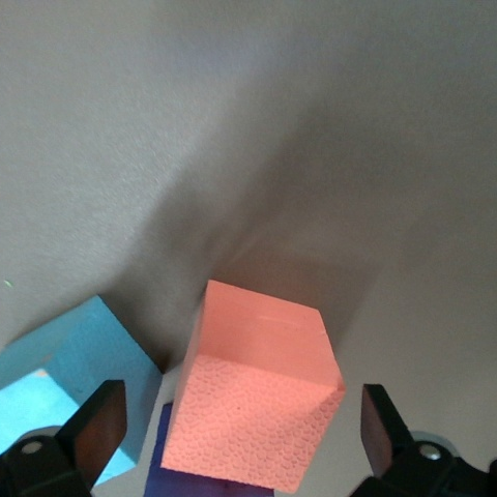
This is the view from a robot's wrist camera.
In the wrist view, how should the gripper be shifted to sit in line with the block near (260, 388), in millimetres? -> The in-plane displacement between the gripper axis and the block near (260, 388) amounts to 7mm to the right and 13mm up.
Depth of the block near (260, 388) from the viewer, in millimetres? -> The block near (260, 388) lies at roughly 148mm from the camera.
